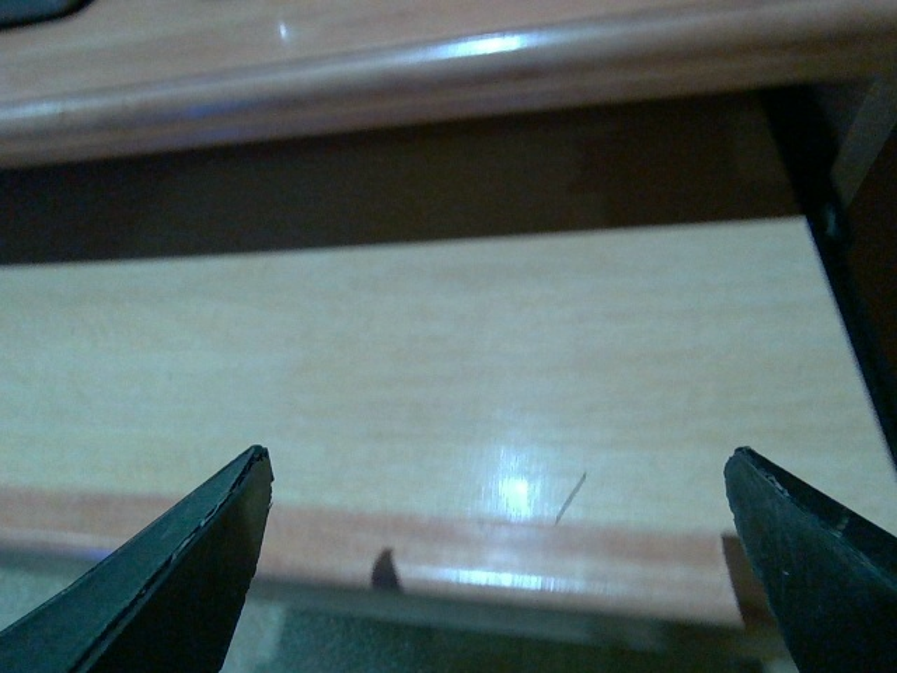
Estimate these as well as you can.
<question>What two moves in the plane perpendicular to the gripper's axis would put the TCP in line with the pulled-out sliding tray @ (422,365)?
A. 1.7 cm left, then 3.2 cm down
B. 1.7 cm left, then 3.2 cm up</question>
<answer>A. 1.7 cm left, then 3.2 cm down</answer>
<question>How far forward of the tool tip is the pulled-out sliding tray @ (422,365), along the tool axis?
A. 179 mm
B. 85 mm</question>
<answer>B. 85 mm</answer>
